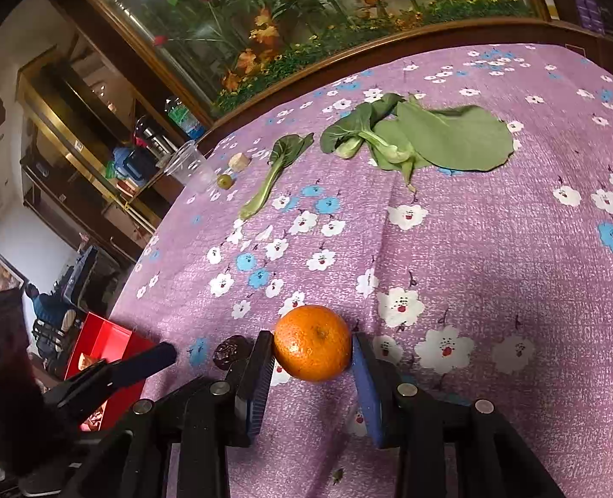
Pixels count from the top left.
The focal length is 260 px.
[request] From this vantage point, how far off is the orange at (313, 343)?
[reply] Looking through the camera, the orange at (313, 343) is about 4.1 inches away.
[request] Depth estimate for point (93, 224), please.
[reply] From where the picture was taken, point (93, 224) is about 108.7 inches away.
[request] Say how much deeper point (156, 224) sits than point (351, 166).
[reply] From the viewpoint, point (156, 224) is farther than point (351, 166) by approximately 69.3 inches.
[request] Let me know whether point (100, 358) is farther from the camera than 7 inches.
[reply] yes
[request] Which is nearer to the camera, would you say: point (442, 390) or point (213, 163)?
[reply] Weighing point (442, 390) against point (213, 163) for camera distance, the nearer is point (442, 390).
